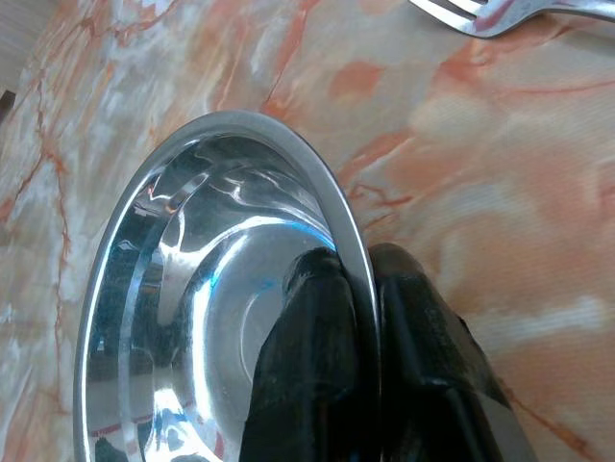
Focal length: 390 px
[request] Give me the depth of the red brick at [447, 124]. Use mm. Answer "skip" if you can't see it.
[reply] skip
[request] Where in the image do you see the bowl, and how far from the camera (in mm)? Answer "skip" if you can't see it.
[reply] [192, 288], 163 mm
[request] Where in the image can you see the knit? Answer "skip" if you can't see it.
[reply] skip
